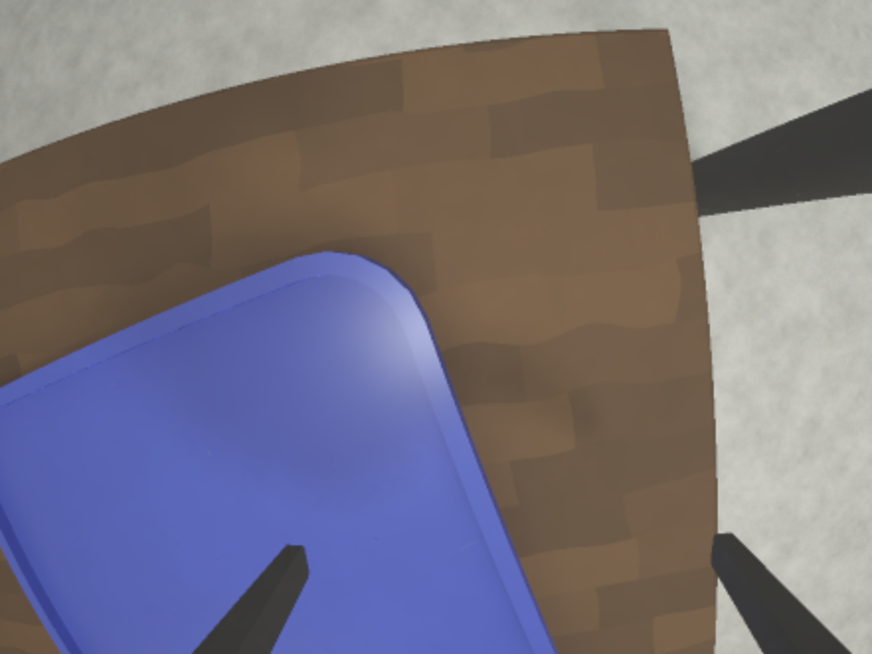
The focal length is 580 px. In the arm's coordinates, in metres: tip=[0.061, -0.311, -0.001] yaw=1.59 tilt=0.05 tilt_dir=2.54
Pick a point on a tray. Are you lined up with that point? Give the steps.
Tray: pixel (254, 469)
Spot straight below the gripper: (501, 469)
Offset right in the image ≈ -0.094 m
Offset up in the image ≈ 0.001 m
Image right, in the arm's axes = (cos(yaw), sin(yaw)) = (cos(1.59), sin(1.59)) = (-0.019, 1.000)
Image up, in the arm's axes = (-sin(yaw), cos(yaw)) = (-1.000, -0.019)
Move = offset right × image right + offset up × image up = -0.094 × (-0.019, 1.000) + 0.001 × (-1.000, -0.019) = (0.001, -0.094) m
New position = tip + move = (0.061, -0.311) + (0.001, -0.094) = (0.062, -0.405) m
Distance to move = √(0.001² + (-0.094)²) = 0.094 m
Lined up (within 0.02 m)? 0.094 ≥ 0.02, so no
